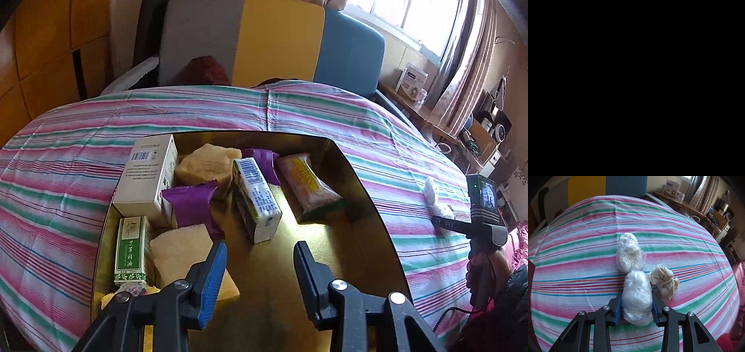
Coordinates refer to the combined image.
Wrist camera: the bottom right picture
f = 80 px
* **lens-to-knotted cream cloth at [665, 281] distance:** 116 mm.
* **closer to camera (the spot at pixel [573, 288] vs the spot at pixel [662, 243]):** The spot at pixel [573, 288].
* **the spot at pixel [654, 310] distance from lens:** 81 mm.
* **depth of the spot at pixel [699, 305]:** 121 mm.
* **the spot at pixel [644, 250] or the spot at pixel [575, 216] farther away:** The spot at pixel [575, 216].
